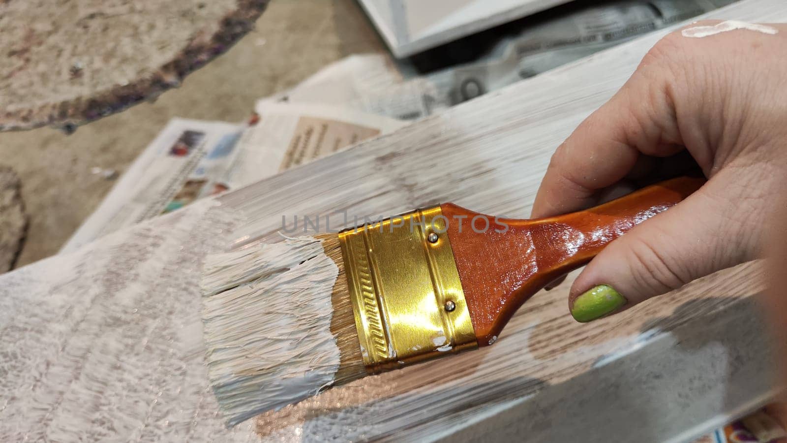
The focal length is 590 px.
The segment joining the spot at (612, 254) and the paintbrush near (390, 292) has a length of 7.4 cm.
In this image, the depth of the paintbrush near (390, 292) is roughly 19.8 cm.
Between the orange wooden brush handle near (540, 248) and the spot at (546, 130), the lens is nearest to the orange wooden brush handle near (540, 248).
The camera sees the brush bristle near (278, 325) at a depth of 20.0 cm.
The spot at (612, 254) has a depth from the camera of 19.4 cm.
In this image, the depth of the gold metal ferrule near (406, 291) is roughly 19.7 cm.
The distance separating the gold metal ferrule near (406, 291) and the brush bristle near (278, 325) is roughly 4.5 cm.
